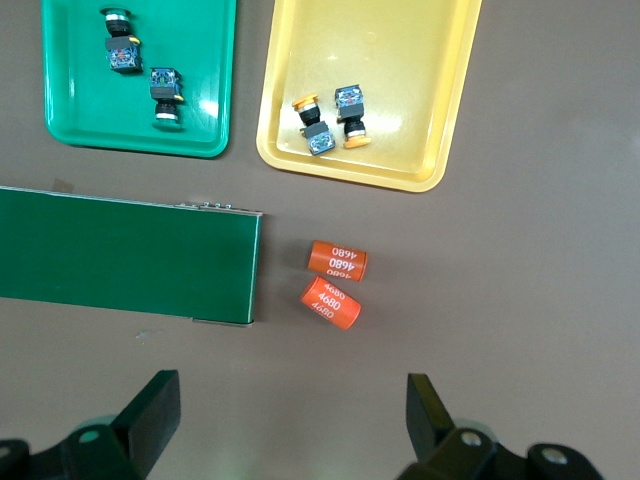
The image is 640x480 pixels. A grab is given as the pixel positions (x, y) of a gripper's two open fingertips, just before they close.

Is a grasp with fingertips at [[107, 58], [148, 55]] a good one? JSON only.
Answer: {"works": true}

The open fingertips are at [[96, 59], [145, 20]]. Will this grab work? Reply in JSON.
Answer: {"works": false, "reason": "slips"}

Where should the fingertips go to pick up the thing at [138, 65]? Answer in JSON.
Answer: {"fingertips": [[103, 71], [156, 42]]}

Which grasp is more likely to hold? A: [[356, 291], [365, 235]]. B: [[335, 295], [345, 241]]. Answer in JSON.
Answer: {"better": "A", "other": "blocked"}

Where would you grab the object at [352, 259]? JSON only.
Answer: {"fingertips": [[346, 280], [355, 243]]}

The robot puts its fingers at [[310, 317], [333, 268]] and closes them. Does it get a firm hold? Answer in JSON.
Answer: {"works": false, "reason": "blocked"}

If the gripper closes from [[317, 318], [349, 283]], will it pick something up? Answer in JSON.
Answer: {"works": true}

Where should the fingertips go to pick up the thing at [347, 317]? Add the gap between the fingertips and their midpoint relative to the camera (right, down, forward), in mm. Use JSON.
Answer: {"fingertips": [[318, 317], [347, 284]], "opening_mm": 69, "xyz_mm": [15, 89, 586]}

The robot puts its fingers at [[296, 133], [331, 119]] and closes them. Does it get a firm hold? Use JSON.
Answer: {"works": true}

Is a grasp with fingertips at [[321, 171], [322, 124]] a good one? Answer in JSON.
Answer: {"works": false, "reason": "blocked"}

